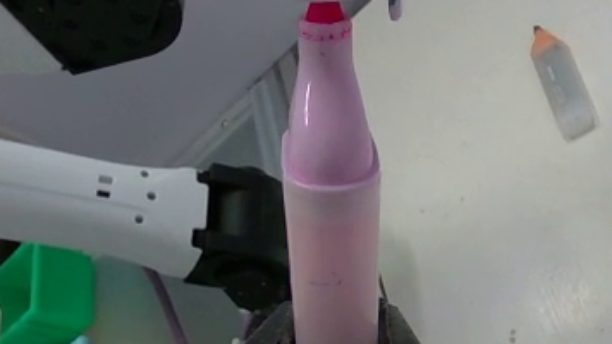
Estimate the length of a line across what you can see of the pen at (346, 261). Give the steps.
Real size ≈ 1.3 cm
Opposite edges: (291, 261), (377, 261)
Size in the image = 377 − 291 = 86 px
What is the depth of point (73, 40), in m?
0.27
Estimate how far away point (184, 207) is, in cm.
44.4
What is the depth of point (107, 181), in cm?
43.0
